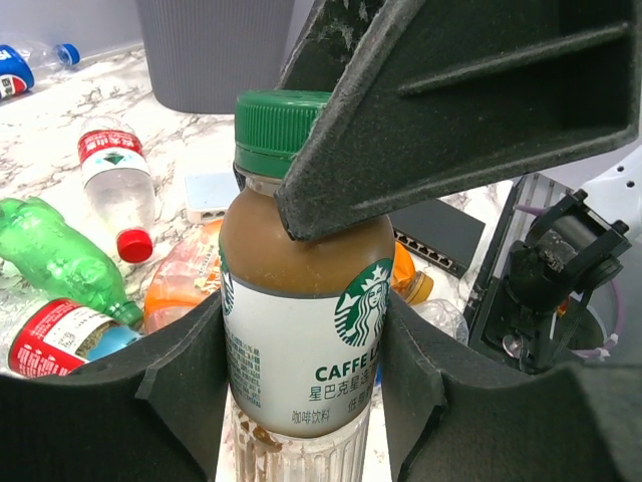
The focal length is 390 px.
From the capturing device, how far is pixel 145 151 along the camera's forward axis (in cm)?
53.5

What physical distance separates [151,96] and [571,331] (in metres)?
0.688

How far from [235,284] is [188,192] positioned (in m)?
0.398

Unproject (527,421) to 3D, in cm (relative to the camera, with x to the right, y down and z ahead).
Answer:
(2.3, 2.0, 4.4)

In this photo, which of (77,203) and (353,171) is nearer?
(353,171)

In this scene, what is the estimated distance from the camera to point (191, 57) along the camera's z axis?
55.3 centimetres

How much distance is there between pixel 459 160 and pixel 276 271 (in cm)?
5.0

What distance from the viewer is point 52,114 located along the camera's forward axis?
1.789 feet

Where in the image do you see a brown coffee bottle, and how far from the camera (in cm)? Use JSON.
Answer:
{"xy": [301, 321], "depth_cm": 9.7}

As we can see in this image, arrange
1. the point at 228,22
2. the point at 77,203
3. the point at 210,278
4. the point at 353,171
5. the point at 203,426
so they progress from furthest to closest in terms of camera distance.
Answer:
the point at 228,22 > the point at 77,203 > the point at 210,278 > the point at 203,426 > the point at 353,171

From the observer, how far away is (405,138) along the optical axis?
0.083 meters

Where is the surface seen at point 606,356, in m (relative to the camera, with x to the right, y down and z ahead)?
(0.329, 0.129, 0.454)

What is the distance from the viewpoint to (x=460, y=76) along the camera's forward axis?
81 millimetres

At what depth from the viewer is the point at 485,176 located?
0.089 meters

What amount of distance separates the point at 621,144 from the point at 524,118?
21 millimetres

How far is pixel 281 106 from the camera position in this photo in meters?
0.084

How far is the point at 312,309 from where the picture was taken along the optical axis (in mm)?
96

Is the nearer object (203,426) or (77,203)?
(203,426)
